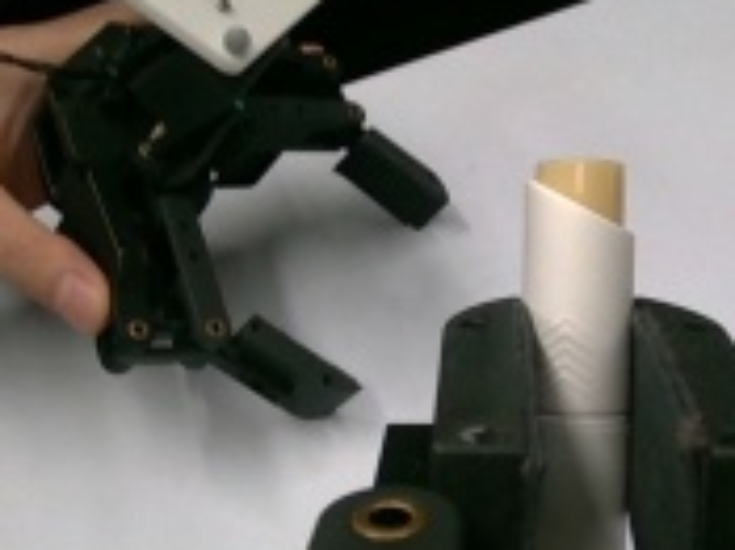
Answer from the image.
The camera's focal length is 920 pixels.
Operator: Depth difference? the surface at column 464, row 170 vs. the surface at column 119, row 270. Give it in metres.
Robot: 0.115 metres.
Operator: The surface at column 182, row 56 from the surface at column 119, row 270, distance? Give it in metres.
Robot: 0.061 metres.
Operator: Find the depth of the surface at column 392, row 275. Give it in metres.
Robot: 0.339 metres.
Operator: What's the z-distance of the surface at column 182, row 56 from the camera? Give it in metres.
Robot: 0.256 metres.
Operator: How distant is the surface at column 329, row 539 from the surface at column 392, row 275? Give it in metres.
Robot: 0.273 metres.
Operator: Please report the distance between the lens and the surface at column 476, row 392. Give it in metres.
Robot: 0.081 metres.
